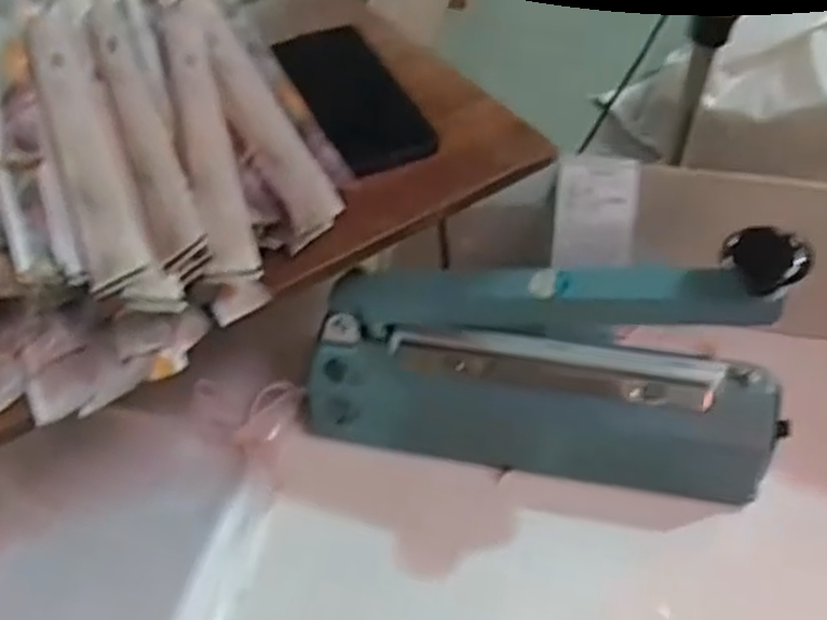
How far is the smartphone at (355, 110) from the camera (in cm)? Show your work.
Edge pixels: (307, 34), (403, 166)
Actual span across the line of sight ≈ 11.7 cm
Apparent span = √((403 - 307)² + (166 - 34)²) = 163 px
Focal length ≈ 830 px
Depth = focal length · actual span / apparent span = 830 · 11.7 / 163 = 59.6 cm
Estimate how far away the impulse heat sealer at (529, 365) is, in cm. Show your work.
Edge pixels: (311, 358), (789, 423)
Actual span across the line of sight ≈ 30.9 cm
Apparent span = √((789 - 311)² + (423 - 358)²) = 482 px
Depth = focal length · actual span / apparent span = 830 · 30.9 / 482 = 53.2 cm
